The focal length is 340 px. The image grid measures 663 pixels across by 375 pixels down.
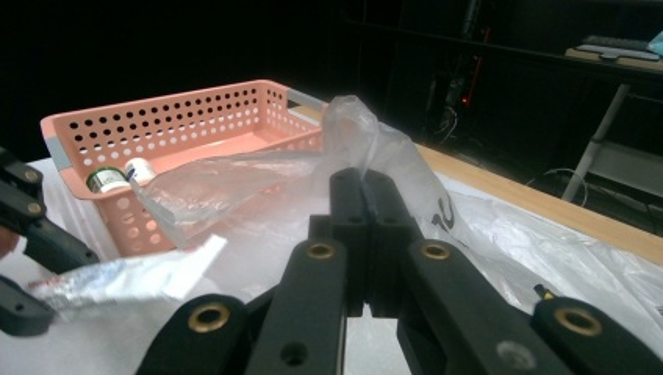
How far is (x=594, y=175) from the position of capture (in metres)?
1.434

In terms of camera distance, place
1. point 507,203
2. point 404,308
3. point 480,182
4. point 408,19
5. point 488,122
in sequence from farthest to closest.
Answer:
point 488,122 → point 408,19 → point 480,182 → point 507,203 → point 404,308

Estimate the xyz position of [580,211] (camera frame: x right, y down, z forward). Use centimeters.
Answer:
(32.3, 3.2, 43.5)

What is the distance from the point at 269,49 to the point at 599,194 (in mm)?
1513

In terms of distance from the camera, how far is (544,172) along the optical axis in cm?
157.8

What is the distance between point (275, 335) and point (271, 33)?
1.349 meters

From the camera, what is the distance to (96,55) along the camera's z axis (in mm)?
842

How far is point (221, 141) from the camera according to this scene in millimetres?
524

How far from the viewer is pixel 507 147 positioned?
1.750 meters

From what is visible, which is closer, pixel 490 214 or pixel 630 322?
pixel 630 322

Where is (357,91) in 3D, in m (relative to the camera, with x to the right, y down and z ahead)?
(0.118, -0.428, 1.518)

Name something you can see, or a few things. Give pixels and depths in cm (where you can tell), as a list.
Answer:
- basket (179, 117): 48.9 cm
- tube (133, 274)
- bag (368, 149)

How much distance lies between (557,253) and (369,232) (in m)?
0.331

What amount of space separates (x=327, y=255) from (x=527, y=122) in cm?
185.2

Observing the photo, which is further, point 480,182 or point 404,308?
point 480,182

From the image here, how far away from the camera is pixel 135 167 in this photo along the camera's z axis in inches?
15.33

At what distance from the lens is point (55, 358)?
23.0cm

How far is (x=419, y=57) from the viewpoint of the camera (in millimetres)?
1538
